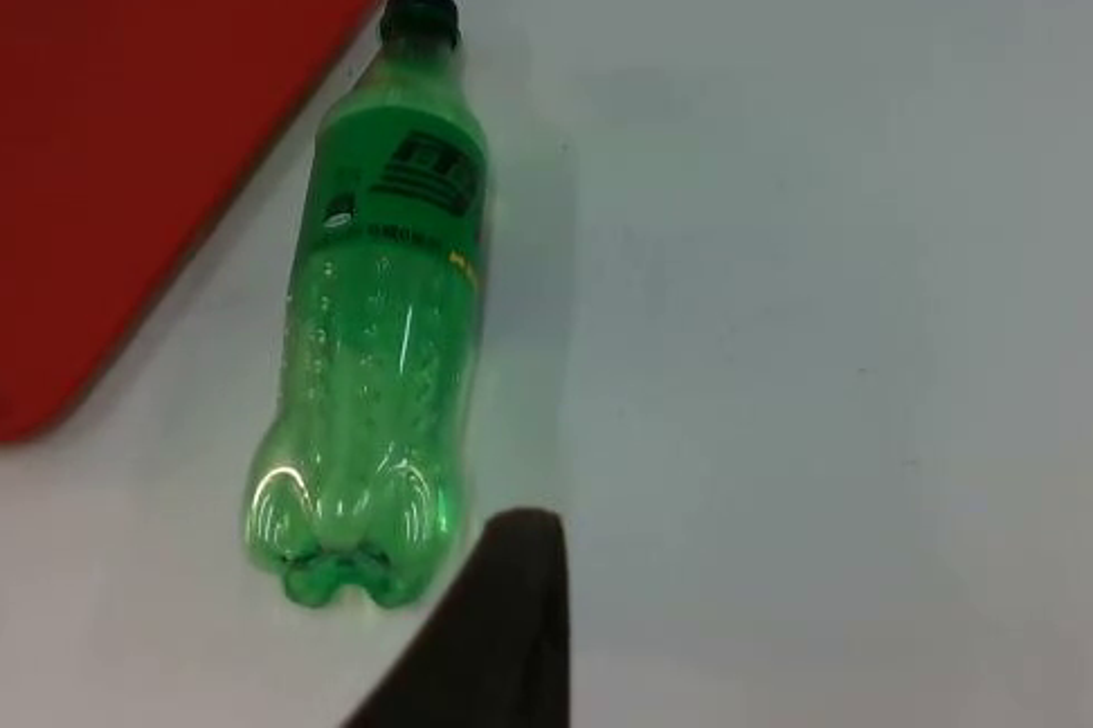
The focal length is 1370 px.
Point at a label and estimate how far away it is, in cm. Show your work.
Pixel: (399, 176)
Opposite edges: (311, 176), (482, 203)
Span in the image = √((482 - 311)² + (203 - 176)²) = 173 px
Real span ≈ 5.8 cm
Depth = focal length × real span / span in the image = 1370 × 5.8 / 173 = 45.9 cm
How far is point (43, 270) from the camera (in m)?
0.501
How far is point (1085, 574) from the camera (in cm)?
41.2
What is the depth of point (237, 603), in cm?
41.8
